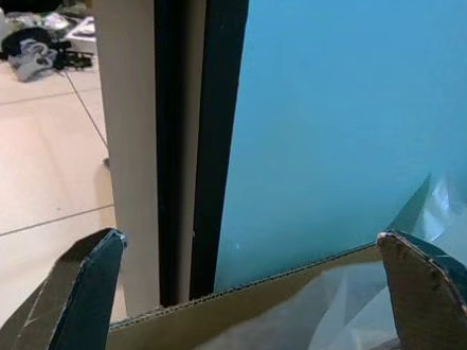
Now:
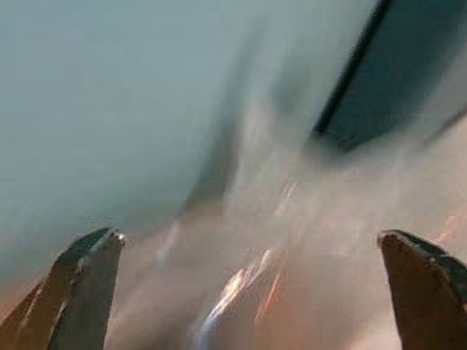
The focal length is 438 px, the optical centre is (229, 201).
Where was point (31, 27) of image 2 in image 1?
[274, 105]
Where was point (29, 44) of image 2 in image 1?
[271, 116]
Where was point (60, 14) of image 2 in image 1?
[292, 94]
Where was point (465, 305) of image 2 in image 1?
on the gripper
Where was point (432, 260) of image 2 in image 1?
on the gripper
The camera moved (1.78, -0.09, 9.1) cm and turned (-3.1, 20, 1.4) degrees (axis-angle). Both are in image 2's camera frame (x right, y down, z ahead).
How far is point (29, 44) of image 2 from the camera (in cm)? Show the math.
Same point in image 1: (271, 116)
Lens distortion: small
Without the rotation = (271, 116) rotated by (3.1, -20, -1.4) degrees = (113, 89)
Disparity in x = 113 − 29 = 84 px
Pixels from centre = 113 − 229 = -116 px
Depth = (focal length × move right − pixels from centre × move ahead) / disparity = (438 × 1.78 − (-116) × 9.1) / 84 = (779.64 − (-1055.6)) / 84 = 1835.24 / 84 = 21.8 cm
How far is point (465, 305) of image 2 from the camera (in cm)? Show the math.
Same point in image 1: it moves with the camera, so can't triangulate
Depth ≈ 7.6 cm
